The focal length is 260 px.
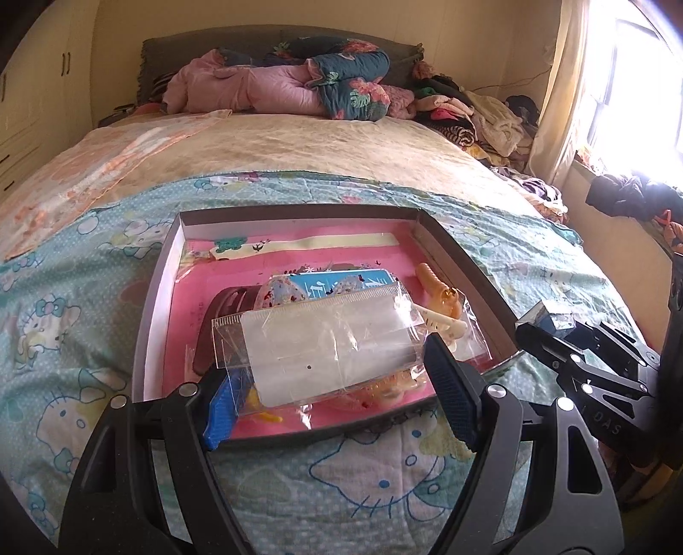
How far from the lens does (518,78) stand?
1422 mm

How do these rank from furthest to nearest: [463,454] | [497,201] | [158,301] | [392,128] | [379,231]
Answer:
[392,128] → [497,201] → [379,231] → [158,301] → [463,454]

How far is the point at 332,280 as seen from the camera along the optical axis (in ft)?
0.822

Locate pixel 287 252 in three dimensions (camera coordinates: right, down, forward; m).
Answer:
(-0.057, -0.020, 0.273)

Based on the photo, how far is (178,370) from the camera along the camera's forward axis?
15.6 centimetres

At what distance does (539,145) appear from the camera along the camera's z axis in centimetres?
129.2

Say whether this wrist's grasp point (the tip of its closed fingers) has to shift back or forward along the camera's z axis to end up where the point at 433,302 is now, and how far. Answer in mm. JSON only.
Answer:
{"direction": "forward", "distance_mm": 95}

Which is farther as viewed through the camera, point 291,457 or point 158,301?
point 158,301

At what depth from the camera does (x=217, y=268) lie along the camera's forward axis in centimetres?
23.9

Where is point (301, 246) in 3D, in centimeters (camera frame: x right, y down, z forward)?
(-4.4, -2.8, 28.7)

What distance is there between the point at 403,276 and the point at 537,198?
1.342 m

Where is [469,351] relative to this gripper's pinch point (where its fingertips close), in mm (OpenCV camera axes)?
(109, 33, 66)

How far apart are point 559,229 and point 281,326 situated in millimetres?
749

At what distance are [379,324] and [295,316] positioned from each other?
41 millimetres

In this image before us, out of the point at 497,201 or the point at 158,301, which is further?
the point at 497,201

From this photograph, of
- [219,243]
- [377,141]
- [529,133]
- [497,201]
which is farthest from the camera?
[529,133]

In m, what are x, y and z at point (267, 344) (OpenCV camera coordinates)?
(-0.031, 0.031, 0.105)

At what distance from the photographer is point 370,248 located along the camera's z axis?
30.5 centimetres

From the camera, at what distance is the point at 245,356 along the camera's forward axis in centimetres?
9.9

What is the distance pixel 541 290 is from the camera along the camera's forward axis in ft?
0.998

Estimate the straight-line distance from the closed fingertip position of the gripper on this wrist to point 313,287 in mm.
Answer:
112

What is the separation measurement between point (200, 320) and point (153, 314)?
4.2 centimetres

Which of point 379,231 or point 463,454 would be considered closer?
point 463,454

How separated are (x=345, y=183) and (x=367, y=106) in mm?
815

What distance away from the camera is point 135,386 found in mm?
108

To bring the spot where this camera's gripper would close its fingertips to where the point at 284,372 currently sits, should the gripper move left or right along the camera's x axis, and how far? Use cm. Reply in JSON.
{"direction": "left", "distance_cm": 2.3}

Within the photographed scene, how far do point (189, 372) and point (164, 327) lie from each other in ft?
0.186
